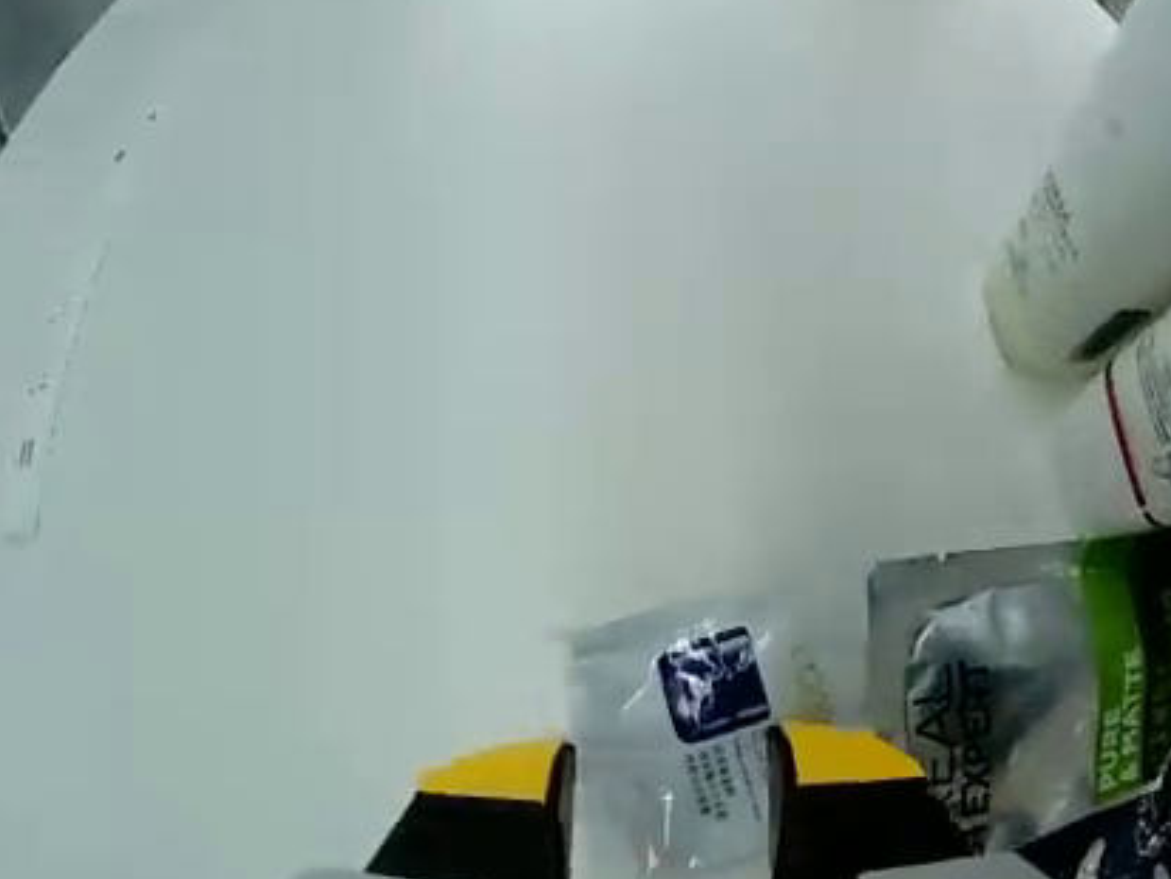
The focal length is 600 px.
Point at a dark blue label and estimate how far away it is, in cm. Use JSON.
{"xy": [710, 679], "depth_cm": 12.9}
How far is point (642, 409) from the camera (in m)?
0.15
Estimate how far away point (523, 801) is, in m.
0.08
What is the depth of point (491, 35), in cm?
20.4
